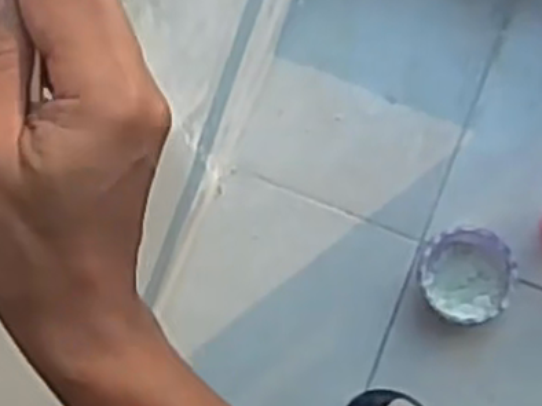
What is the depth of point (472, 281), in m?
1.310
